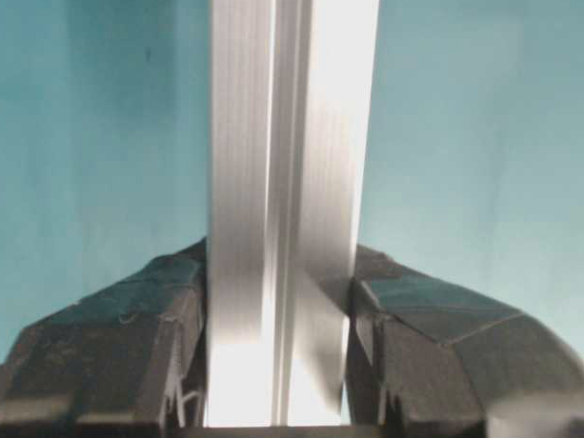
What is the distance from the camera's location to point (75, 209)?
344 mm

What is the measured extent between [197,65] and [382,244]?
0.481 ft

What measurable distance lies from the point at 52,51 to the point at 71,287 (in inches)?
5.23

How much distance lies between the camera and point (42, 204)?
0.342 meters

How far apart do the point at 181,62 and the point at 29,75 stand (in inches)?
3.33

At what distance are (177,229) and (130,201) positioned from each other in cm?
3.1

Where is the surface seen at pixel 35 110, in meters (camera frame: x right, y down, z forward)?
(-0.141, -0.059, 0.329)

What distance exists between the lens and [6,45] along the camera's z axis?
32.1cm

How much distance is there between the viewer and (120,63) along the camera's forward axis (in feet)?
1.060

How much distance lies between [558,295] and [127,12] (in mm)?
298

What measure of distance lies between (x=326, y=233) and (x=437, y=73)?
0.243 metres

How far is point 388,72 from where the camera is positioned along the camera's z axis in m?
0.336

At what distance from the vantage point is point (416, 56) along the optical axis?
335 mm

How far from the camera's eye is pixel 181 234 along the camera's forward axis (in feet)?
1.123

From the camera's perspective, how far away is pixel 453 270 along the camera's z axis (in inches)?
14.38

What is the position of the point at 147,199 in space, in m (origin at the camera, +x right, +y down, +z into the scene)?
(-0.082, -0.011, 0.342)

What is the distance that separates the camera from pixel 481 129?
1.139 ft

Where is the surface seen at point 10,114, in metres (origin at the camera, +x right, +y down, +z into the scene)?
(-0.155, -0.057, 0.329)
